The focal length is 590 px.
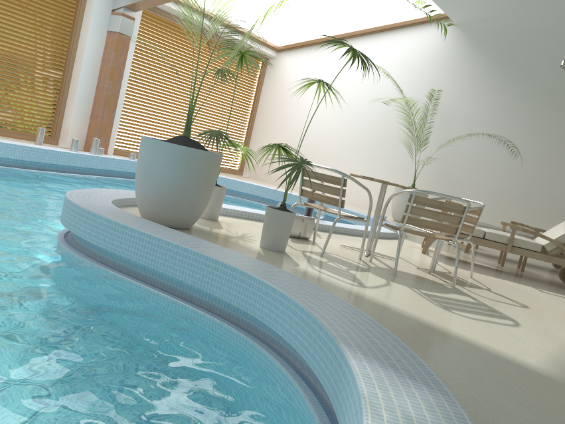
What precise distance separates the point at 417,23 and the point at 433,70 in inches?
42.3

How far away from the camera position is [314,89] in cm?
1379

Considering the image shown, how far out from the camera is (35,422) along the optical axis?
1.88 metres

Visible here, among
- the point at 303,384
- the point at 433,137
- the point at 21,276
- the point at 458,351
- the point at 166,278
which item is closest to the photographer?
the point at 303,384

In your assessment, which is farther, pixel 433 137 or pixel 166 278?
pixel 433 137

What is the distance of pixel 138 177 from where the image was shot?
453cm

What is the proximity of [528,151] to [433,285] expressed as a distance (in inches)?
290

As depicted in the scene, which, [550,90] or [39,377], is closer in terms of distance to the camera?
[39,377]

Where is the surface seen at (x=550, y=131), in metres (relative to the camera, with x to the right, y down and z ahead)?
(4.93, -1.49, 10.89)

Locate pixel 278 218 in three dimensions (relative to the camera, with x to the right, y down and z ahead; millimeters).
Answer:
(-31, 54, 4570)

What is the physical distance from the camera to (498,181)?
11.4 meters

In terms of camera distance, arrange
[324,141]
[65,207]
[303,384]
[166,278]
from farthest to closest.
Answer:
[324,141] > [65,207] > [166,278] > [303,384]

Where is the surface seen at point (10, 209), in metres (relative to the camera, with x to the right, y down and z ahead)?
(-2.41, -0.03, 5.18)

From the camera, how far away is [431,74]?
481 inches

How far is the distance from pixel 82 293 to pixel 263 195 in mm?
8097

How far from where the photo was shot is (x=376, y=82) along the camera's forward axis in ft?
42.3

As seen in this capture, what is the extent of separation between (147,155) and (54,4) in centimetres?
698

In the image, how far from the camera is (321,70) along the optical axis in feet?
45.0

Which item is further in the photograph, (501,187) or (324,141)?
(324,141)

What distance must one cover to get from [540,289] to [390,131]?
7014 mm

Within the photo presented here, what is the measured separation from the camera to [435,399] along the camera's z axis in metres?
1.94

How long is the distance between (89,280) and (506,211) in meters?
9.42

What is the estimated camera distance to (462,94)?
11830 millimetres
